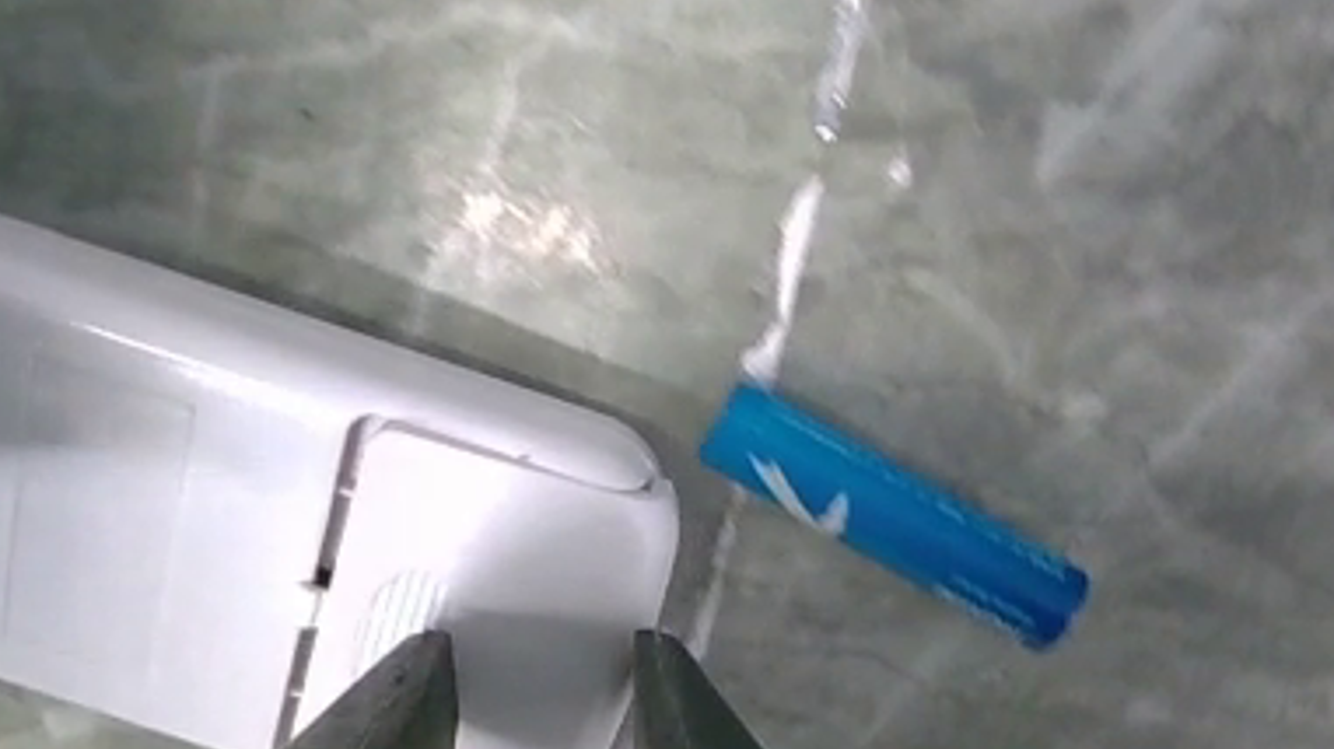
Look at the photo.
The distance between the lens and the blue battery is 143 millimeters.
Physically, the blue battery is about 42 millimeters in length.
